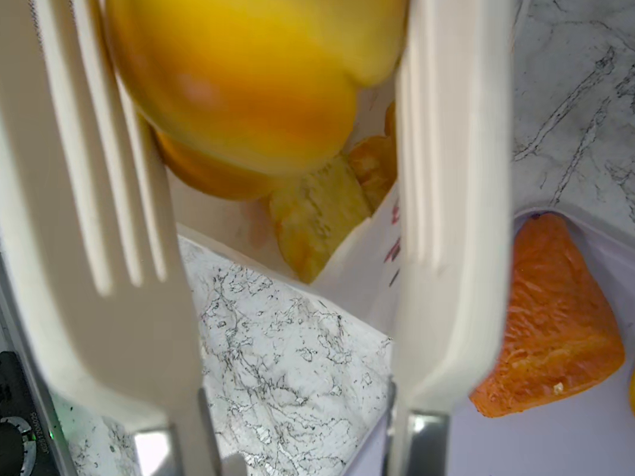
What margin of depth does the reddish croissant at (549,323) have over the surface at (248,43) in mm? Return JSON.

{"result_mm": 203}

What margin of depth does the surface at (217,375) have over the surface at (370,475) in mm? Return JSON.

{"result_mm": 57}

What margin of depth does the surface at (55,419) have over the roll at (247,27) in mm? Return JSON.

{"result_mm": 340}

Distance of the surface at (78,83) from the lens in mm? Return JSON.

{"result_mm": 64}

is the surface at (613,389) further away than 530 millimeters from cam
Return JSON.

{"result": false}

